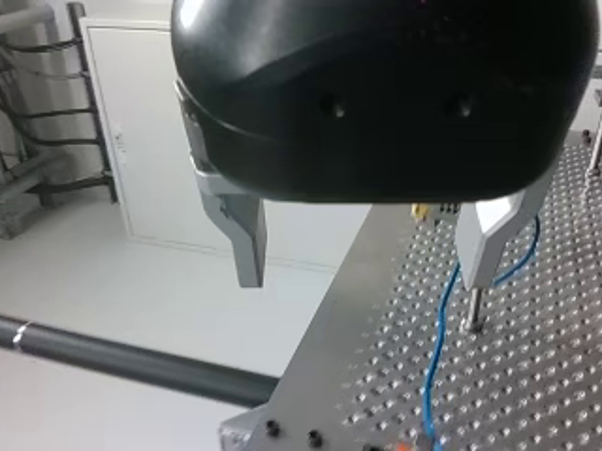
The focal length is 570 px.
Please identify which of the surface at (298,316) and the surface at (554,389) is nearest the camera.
surface at (554,389)
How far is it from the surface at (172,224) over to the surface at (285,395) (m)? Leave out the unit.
1.55
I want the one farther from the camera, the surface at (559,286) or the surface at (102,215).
surface at (102,215)
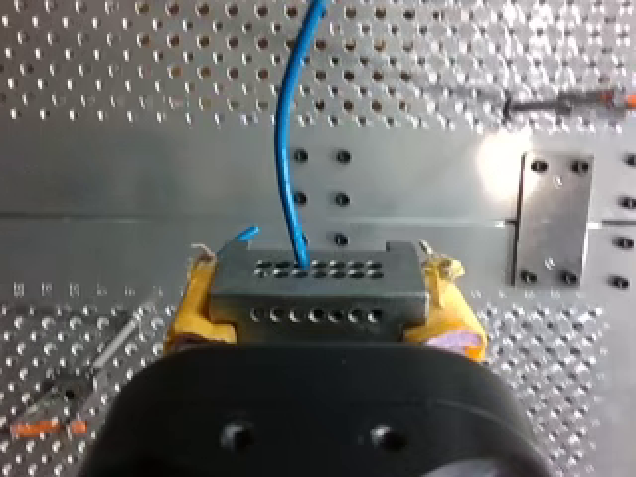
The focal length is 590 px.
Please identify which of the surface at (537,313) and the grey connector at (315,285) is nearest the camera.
grey connector at (315,285)
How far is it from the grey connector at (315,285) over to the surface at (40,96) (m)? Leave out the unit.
0.36
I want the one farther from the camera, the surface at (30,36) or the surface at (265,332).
surface at (30,36)
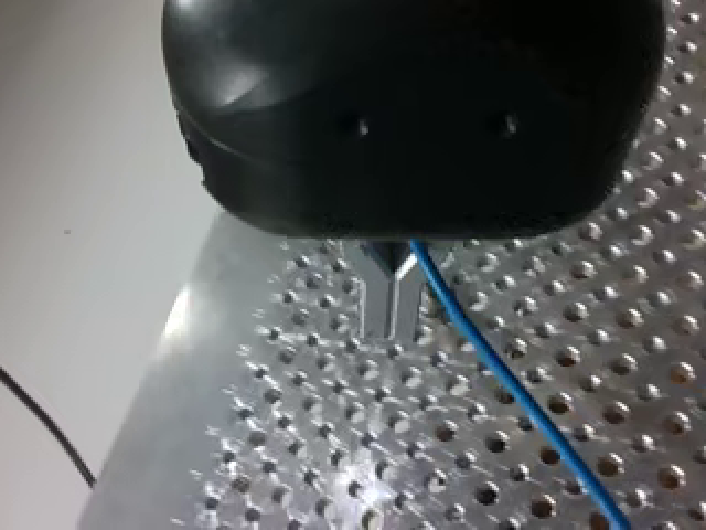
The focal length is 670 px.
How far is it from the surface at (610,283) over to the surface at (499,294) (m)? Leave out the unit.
0.04
